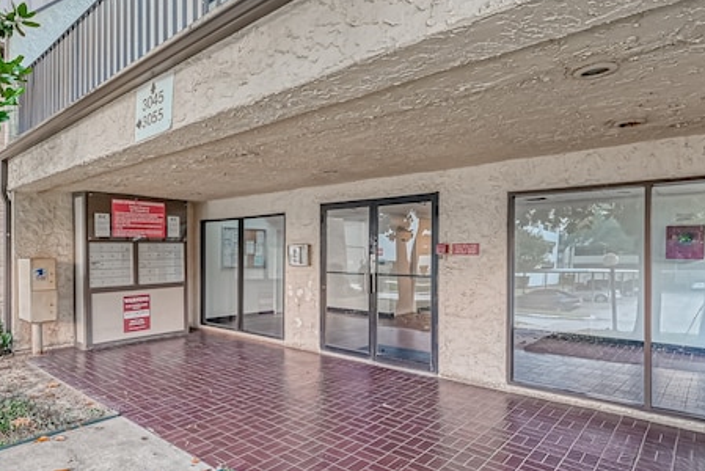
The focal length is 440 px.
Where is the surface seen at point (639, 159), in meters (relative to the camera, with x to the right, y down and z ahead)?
(2.67, -0.70, 4.01)

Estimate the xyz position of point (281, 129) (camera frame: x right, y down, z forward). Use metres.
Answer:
(-0.53, -0.80, 3.38)

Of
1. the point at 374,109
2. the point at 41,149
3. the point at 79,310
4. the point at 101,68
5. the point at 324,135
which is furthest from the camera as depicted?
the point at 79,310

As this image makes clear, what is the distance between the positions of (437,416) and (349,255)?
2863mm

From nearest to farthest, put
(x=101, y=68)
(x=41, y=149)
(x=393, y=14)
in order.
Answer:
(x=393, y=14), (x=101, y=68), (x=41, y=149)

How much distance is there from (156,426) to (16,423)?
1.19m

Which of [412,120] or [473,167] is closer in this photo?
[412,120]

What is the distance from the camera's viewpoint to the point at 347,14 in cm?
205

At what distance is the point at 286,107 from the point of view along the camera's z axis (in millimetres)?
2602

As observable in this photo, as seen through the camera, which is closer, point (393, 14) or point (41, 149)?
point (393, 14)

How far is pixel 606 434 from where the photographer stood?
362 cm

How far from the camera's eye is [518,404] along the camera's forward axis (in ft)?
14.3

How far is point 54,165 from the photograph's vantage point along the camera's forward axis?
509 centimetres

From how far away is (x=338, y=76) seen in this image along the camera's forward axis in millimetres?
2151

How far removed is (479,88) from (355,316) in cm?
434

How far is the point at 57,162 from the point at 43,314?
8.88 feet

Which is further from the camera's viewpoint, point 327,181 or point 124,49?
point 327,181

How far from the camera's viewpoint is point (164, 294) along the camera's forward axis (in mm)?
7821

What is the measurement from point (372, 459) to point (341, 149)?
2.69m

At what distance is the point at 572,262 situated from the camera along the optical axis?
520 centimetres

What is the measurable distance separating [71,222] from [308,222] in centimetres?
387

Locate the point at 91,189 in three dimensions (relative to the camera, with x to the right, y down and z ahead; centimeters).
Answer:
(-392, -69, 676)

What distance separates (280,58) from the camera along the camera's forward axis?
2.36 meters
